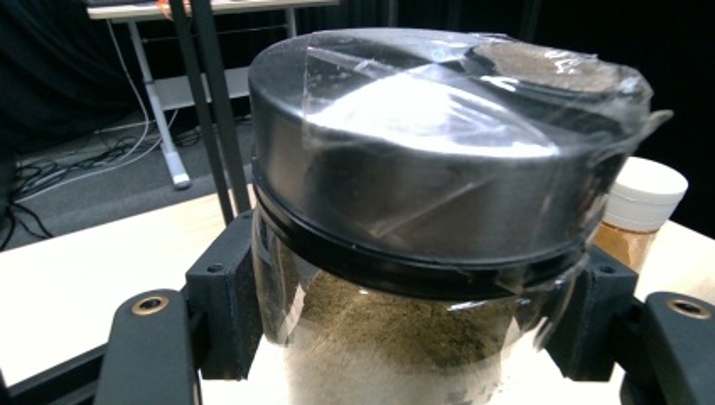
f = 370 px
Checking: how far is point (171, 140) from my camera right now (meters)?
Roughly 1.90 m from the viewpoint.
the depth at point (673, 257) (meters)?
0.44 m, roughly.
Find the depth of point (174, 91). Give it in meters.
I'd say 1.85 m.
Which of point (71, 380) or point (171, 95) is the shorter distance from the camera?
Point (71, 380).
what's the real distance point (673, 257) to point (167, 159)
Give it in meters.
1.97 m
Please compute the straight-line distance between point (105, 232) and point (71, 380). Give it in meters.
roughly 0.47 m
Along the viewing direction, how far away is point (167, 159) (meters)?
I'd estimate 1.85 m.
